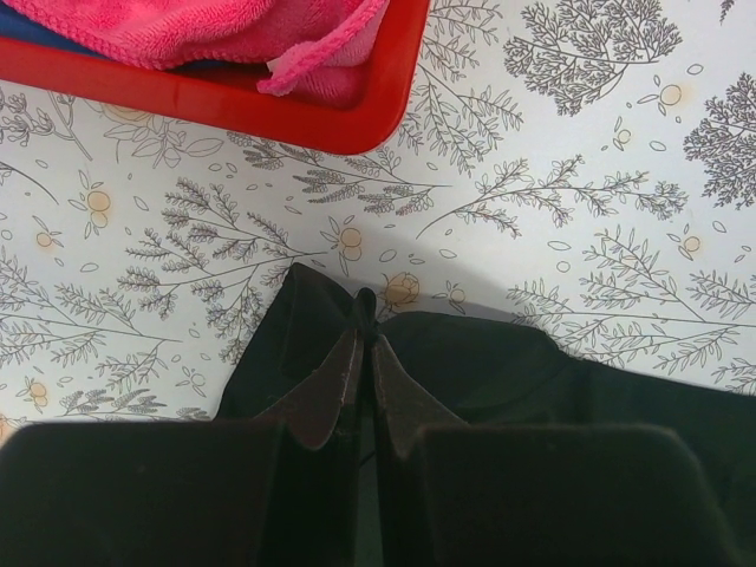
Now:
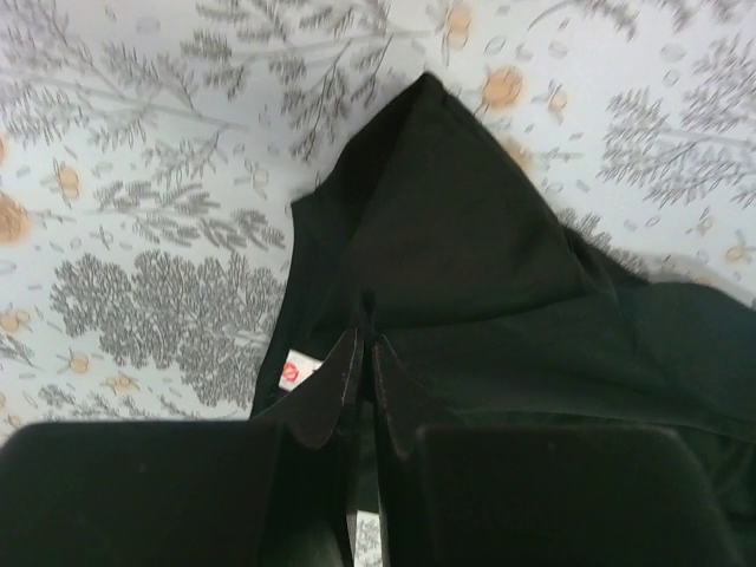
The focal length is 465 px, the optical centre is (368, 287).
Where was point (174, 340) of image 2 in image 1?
hidden
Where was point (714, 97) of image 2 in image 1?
[610, 279]
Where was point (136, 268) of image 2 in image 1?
hidden
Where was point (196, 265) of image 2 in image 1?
hidden
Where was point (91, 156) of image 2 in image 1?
[55, 371]
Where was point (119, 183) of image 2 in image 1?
[80, 392]
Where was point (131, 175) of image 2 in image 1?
[89, 384]
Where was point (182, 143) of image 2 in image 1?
[128, 356]
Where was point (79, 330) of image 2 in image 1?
hidden
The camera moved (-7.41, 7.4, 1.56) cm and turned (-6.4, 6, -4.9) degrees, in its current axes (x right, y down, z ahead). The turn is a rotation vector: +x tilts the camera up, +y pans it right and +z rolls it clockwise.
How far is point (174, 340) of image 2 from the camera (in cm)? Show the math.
Same point in image 1: hidden, so can't triangulate
Estimated depth ≈ 28.7 cm
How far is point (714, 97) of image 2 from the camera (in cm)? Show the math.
Same point in image 1: (610, 279)
Lens distortion: small
Corrected for the turn = (610, 279) rotated by (6.4, -6, 4.9) degrees = (554, 246)
Disparity in x = 554 − 714 = -160 px
Pixels from centre = 554 − 368 = 186 px
Depth = (focal length × move right − pixels from centre × move ahead) / disparity = (465 × (-7.41) − 186 × 1.56) / (-160) = (-3445.65 − 290.16) / (-160) = -3735.81 / (-160) = 23.3 cm
